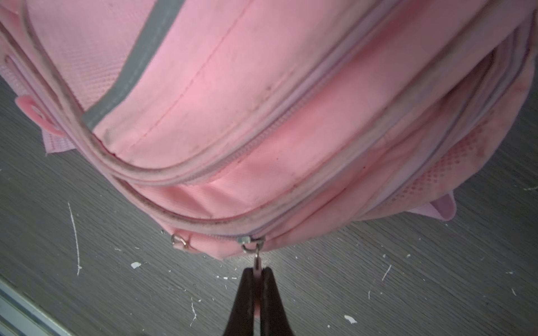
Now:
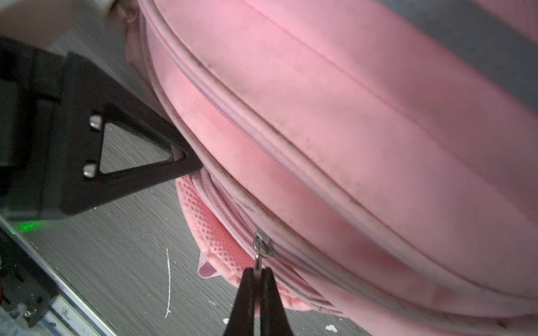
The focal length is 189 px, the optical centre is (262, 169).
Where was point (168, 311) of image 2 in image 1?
[79, 267]
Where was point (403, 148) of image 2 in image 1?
out of view
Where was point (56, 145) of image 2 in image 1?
out of view
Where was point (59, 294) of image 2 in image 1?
out of view
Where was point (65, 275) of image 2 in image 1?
out of view
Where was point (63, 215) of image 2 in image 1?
out of view
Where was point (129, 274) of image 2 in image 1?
[38, 237]
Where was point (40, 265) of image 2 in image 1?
out of view
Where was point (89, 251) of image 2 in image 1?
out of view
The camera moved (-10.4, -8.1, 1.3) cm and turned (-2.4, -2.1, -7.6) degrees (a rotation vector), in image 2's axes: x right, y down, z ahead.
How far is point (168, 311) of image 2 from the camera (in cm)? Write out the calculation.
Same point in image 1: (79, 267)
Lens distortion: small, but non-square pixels can throw off triangulation
Depth ≈ 21.0 cm
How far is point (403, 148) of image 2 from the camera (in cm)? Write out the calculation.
Same point in image 1: out of view, so can't triangulate
Depth ≈ 5.9 cm
